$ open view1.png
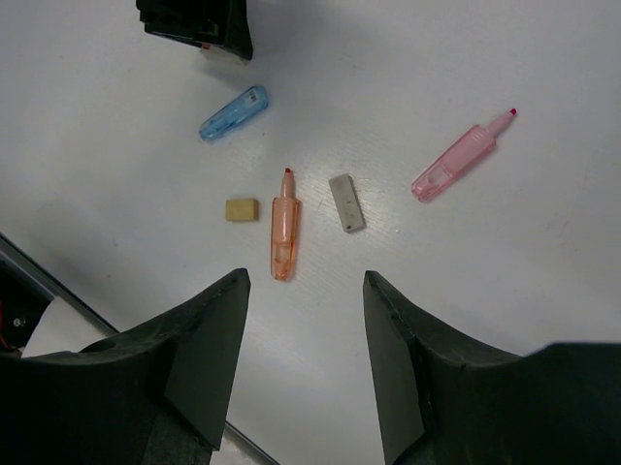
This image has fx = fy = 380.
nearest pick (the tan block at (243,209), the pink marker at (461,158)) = the pink marker
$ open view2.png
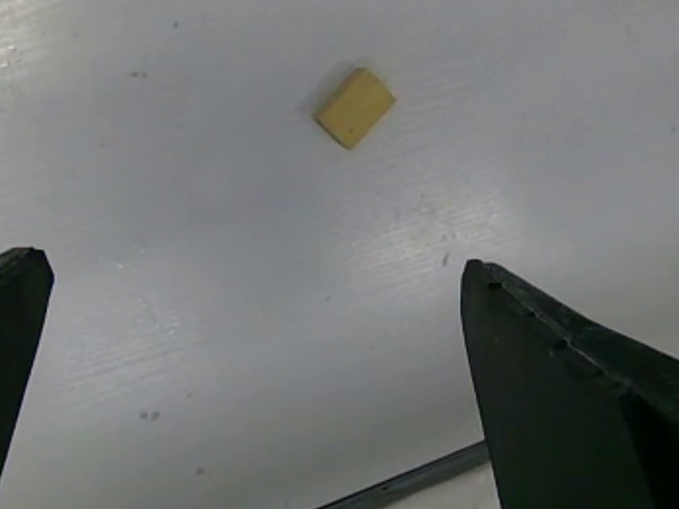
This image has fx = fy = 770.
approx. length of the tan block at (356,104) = 33 millimeters
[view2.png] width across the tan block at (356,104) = 24 millimeters
